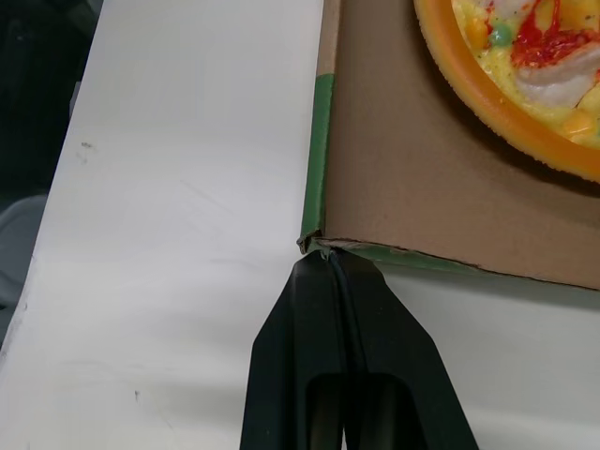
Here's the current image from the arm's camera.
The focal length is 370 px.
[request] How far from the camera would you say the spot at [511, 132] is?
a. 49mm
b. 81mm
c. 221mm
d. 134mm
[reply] d.
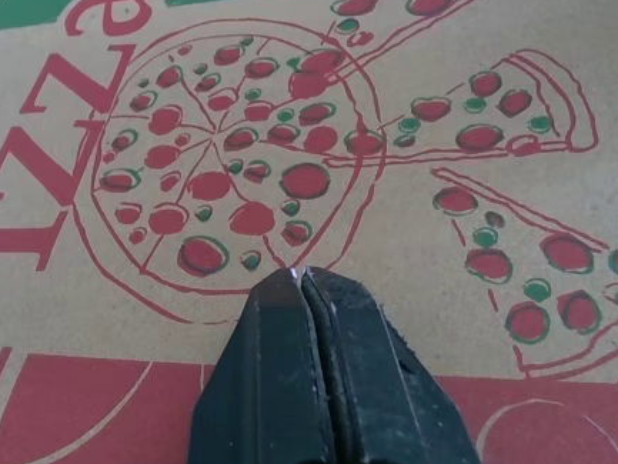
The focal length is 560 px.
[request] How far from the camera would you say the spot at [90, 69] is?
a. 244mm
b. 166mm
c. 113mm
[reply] b.
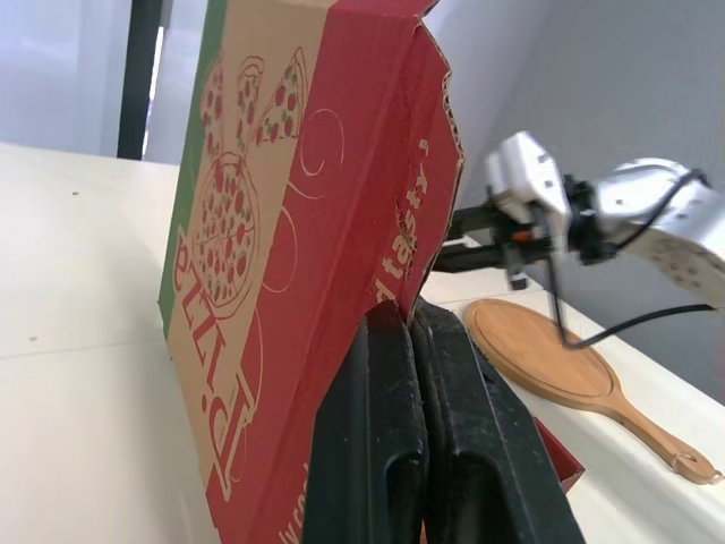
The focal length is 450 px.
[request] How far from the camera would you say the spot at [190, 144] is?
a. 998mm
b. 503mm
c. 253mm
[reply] c.
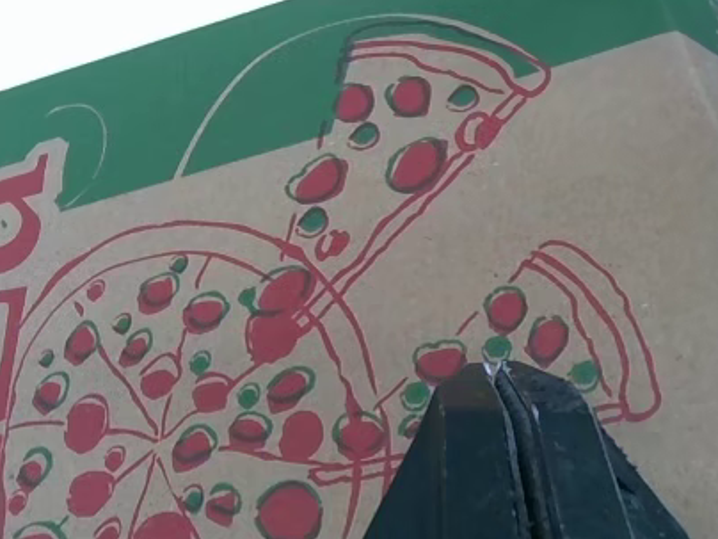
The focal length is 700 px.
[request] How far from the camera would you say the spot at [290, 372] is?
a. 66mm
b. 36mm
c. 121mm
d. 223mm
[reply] c.
